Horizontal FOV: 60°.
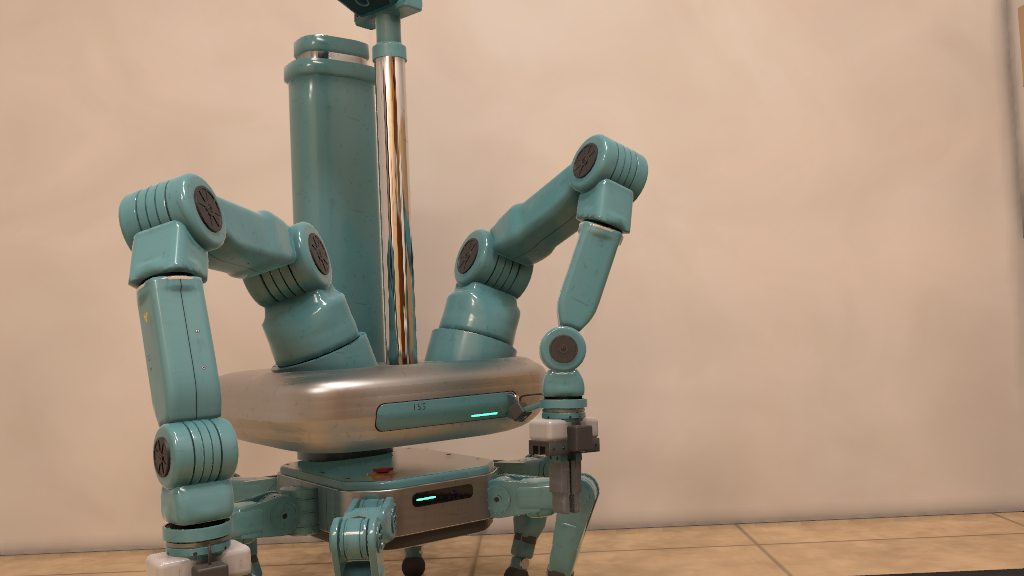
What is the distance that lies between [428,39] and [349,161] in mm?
664

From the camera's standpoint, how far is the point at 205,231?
1.01 metres

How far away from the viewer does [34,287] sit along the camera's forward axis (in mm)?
2149

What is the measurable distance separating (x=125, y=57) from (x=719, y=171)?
147.0cm

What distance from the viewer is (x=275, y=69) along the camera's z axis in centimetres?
216.3

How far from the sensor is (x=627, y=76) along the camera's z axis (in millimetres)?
2147

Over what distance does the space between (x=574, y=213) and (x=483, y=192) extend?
0.77m

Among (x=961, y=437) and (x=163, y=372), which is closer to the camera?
(x=163, y=372)

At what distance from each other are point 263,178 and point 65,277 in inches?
21.05

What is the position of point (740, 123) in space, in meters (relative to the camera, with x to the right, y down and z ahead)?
(0.550, -0.396, 2.137)

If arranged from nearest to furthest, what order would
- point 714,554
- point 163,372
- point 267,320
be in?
1. point 163,372
2. point 267,320
3. point 714,554

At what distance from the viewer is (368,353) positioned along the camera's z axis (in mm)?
1363

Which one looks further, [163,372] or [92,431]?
[92,431]

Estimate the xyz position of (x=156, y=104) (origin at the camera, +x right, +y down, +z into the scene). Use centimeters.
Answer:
(-86.6, -44.7, 216.5)

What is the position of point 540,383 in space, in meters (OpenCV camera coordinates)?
(0.047, 0.158, 1.467)

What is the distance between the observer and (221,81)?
2164mm

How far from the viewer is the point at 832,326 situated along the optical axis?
2.11m

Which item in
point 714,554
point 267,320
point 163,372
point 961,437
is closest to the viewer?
point 163,372

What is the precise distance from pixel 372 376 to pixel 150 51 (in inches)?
51.96

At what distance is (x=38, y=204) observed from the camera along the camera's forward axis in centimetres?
215.8

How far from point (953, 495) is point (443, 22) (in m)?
1.66

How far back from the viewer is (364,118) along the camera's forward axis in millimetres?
1646
